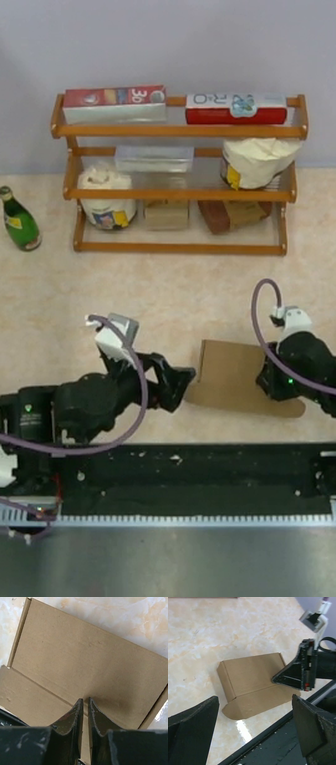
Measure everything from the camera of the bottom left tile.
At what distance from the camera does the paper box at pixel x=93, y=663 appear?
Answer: approximately 14.3 centimetres
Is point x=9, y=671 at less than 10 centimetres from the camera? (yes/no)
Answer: no
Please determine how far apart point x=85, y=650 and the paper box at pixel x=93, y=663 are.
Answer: approximately 1.6 centimetres
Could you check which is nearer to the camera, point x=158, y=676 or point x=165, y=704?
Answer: point x=158, y=676
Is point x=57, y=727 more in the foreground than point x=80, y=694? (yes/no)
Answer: yes
